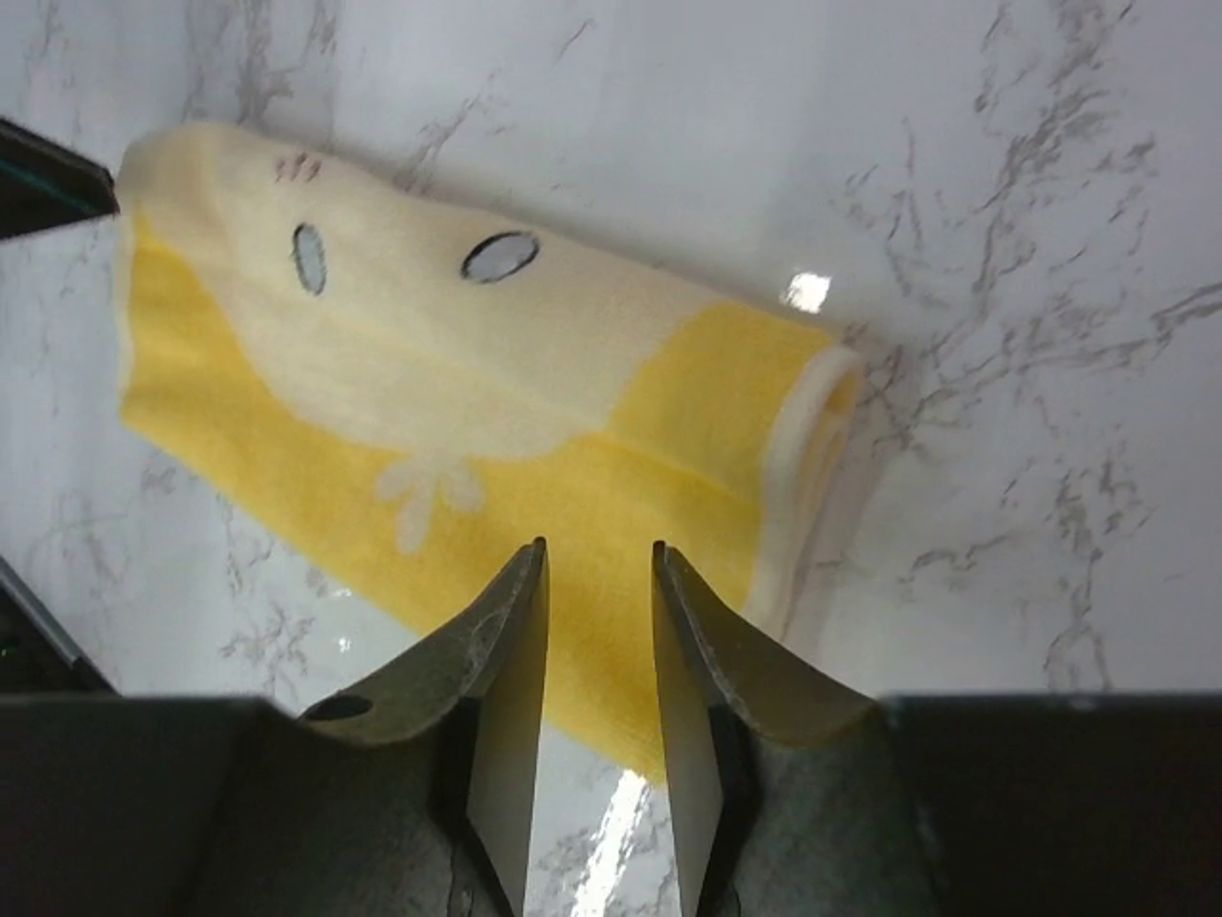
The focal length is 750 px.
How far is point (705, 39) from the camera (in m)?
0.17
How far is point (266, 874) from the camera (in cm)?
3.6
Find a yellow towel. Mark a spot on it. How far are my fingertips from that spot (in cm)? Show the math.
Where the fingertips would meet: pixel (598, 565), depth ≈ 14.9 cm
Yellow towel: pixel (413, 419), depth ≈ 21.8 cm
Forward = object depth - fingertip depth = 21.8 - 14.9 = 6.9 cm
Right of the fingertips ≈ -5.5 cm
Down from the fingertips ≈ -3.3 cm
Straight-line distance = sqrt(forward^2 + right^2 + down^2) = sqrt(6.9^2 + (-5.5)^2 + (-3.3)^2) = 9.4 cm
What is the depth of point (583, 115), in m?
0.19
